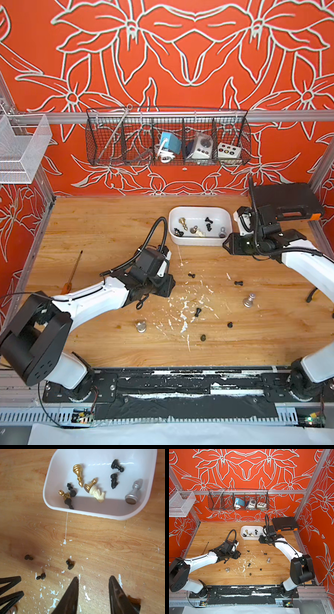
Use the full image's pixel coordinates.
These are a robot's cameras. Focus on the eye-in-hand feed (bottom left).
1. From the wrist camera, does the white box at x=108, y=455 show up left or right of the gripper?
right
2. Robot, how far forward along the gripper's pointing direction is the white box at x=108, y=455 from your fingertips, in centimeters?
22.8
